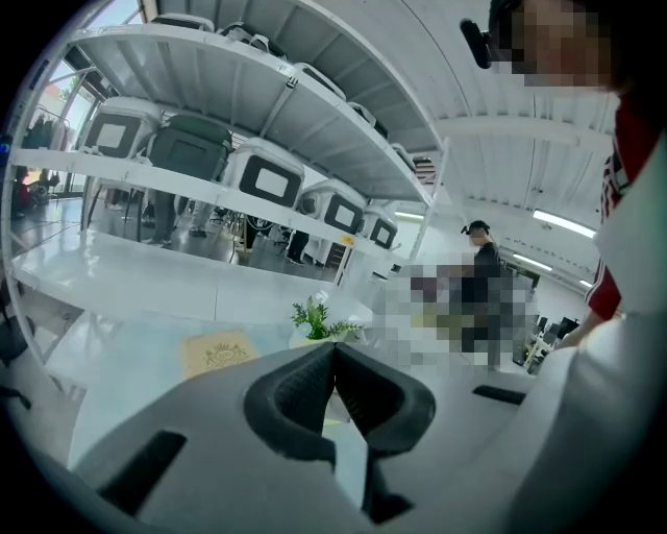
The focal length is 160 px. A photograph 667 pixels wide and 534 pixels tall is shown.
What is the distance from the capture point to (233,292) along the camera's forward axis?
2.018ft

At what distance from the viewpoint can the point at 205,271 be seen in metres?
0.671

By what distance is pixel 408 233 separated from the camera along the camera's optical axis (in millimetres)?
4792

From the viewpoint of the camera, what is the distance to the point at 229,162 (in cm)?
44.1

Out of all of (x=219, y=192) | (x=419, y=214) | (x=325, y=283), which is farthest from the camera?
(x=419, y=214)

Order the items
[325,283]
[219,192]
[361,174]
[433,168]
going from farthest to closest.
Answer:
[433,168], [325,283], [361,174], [219,192]

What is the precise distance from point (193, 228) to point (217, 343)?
3266 millimetres

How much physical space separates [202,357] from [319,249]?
351.1cm

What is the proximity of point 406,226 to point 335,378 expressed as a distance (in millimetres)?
5499

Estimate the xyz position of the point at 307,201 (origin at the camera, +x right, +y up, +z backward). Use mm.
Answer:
(-116, 300, -706)

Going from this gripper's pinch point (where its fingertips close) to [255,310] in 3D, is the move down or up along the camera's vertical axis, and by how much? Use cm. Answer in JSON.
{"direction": "down", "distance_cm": 12.1}

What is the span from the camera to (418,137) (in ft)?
2.635

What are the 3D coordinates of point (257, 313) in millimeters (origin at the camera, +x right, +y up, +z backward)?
(-280, -182, -545)

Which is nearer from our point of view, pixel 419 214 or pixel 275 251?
pixel 275 251

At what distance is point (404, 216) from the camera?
4.907 m

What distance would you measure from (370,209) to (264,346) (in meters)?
0.841

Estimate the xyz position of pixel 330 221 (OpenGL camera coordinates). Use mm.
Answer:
(-8, 206, -725)

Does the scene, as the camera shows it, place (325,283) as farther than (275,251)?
No

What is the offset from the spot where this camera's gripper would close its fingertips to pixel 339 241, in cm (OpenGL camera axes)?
(1.7, 14.1, -46.2)

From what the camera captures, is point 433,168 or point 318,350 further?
point 433,168

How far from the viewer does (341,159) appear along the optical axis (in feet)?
2.638

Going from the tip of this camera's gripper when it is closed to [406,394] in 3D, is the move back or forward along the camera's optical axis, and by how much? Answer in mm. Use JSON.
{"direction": "back", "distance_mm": 61}

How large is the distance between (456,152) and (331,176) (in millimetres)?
2259

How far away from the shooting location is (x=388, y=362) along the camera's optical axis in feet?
0.258

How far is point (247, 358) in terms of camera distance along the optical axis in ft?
0.954

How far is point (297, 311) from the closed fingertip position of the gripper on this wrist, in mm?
340

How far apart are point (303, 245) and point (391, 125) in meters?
2.540
